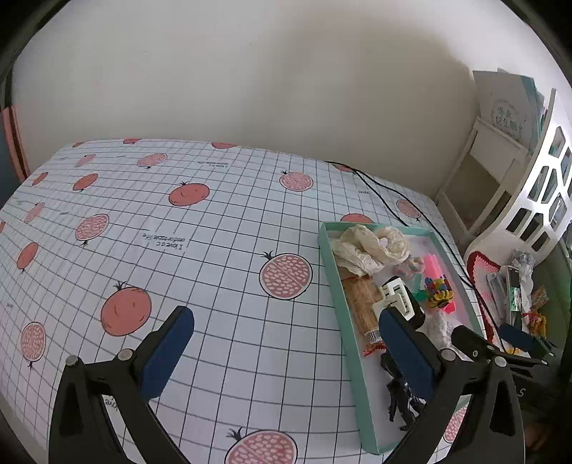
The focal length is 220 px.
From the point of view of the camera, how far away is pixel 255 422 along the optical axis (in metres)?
0.15

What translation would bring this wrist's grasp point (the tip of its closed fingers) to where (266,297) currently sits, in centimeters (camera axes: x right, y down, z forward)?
(-2.0, 2.3, 11.5)

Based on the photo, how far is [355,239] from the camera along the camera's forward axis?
0.27 metres

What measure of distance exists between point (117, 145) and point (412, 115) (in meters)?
0.80

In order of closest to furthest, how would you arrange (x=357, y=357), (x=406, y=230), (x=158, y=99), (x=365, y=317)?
(x=357, y=357)
(x=365, y=317)
(x=406, y=230)
(x=158, y=99)

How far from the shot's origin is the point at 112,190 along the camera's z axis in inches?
12.51

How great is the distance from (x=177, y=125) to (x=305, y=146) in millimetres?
375

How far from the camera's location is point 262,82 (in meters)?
0.43

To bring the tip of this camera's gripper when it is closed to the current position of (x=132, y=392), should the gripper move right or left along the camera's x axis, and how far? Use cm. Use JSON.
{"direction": "left", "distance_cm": 4.7}

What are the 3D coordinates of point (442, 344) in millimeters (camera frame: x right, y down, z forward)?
(194, 121, 197)

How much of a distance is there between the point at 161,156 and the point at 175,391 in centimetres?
45.6

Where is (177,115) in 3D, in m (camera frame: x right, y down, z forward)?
(-0.303, -0.371, 0.489)

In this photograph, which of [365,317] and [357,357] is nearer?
[357,357]

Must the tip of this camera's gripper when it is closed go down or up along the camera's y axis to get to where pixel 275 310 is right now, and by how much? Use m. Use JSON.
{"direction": "down", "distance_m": 0.037}

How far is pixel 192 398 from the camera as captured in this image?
0.516 ft

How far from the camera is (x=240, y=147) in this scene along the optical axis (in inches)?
18.59

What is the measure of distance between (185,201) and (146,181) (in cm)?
11.9

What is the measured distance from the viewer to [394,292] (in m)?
0.22

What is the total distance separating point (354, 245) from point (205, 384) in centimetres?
23.5

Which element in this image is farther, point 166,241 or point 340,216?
point 340,216

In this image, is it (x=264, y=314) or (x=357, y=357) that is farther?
(x=264, y=314)

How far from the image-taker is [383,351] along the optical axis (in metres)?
0.21

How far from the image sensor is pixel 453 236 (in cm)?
46.4

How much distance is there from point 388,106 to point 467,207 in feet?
1.42

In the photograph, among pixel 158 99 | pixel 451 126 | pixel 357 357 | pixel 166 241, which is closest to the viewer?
pixel 357 357

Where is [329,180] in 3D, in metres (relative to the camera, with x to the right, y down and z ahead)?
(0.093, -0.134, 0.435)

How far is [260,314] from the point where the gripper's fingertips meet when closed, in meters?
0.11
